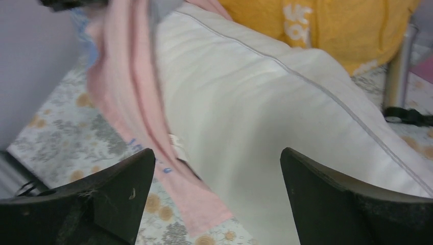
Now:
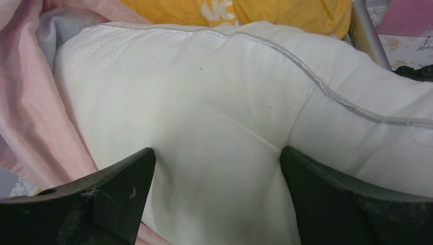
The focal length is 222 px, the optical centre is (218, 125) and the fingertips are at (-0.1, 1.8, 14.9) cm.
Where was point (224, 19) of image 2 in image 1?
[299, 21]
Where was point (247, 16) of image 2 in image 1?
[317, 26]
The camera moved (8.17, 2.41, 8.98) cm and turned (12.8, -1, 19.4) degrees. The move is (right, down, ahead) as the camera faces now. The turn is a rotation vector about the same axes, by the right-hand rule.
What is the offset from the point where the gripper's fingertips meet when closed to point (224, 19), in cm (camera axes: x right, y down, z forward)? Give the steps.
In image 1: (299, 21)
Lens distortion: small
Corrected for the turn = (299, 21) rotated by (-12.8, 1, -19.4) degrees = (268, 56)
Disparity in x = 268 - 224 = 44 px
Pixels from centre = 268 - 218 = 50 px
Depth = (focal length * move right - pixels from centre * move ahead) / disparity = (222 * 8.17 - 50 * 8.98) / 44 = (1813.74 - 449) / 44 = 1364.74 / 44 = 31.0 cm
Right of the camera ≈ 0.8 cm
Down from the camera ≈ -14.9 cm
Offset = (right, down, depth) - fingertips = (0.8, -14.9, 31.0) - (-0.1, 1.8, 14.9) = (0.9, -16.7, 16.1) cm
Is that point where the fingertips would close? no
